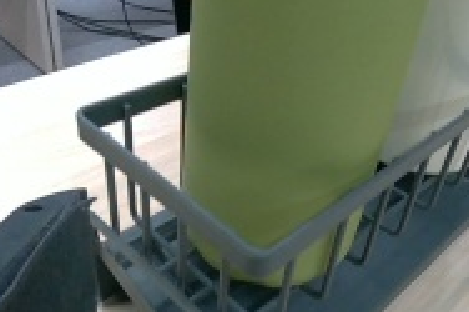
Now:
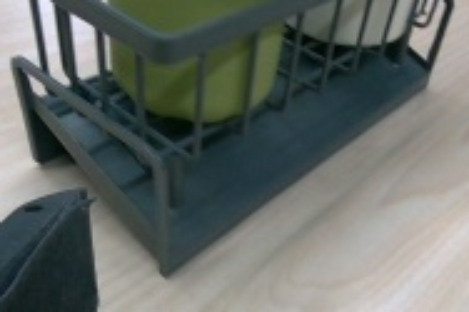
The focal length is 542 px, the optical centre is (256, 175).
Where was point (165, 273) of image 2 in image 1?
out of view
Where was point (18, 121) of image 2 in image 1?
hidden
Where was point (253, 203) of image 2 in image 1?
out of view
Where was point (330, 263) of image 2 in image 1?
out of view
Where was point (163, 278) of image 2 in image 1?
out of view
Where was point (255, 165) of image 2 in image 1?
out of view
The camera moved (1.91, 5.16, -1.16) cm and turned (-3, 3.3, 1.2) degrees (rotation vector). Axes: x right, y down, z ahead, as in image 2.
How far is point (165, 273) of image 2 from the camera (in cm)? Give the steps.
Same point in image 1: out of view, so can't triangulate
Depth by eye: about 21.4 cm
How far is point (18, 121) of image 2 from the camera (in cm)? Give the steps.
Same point in image 1: hidden, so can't triangulate
Depth by eye: about 28.2 cm
